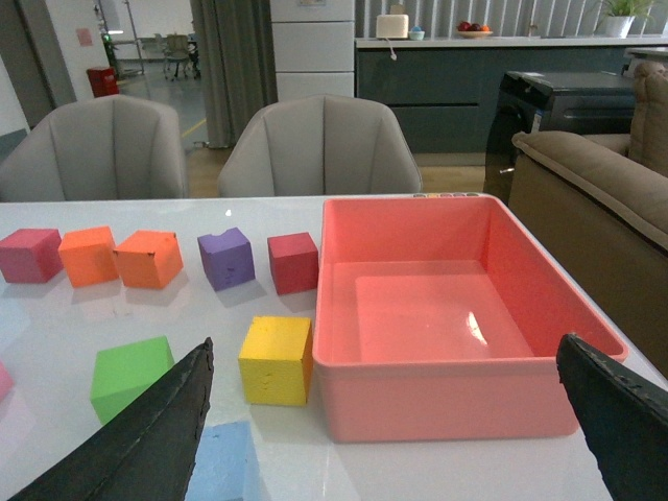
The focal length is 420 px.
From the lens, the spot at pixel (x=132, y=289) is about 592 millimeters away.
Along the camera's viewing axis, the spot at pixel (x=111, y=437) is 69 millimeters out.
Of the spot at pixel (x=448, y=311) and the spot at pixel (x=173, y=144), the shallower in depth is the spot at pixel (x=448, y=311).
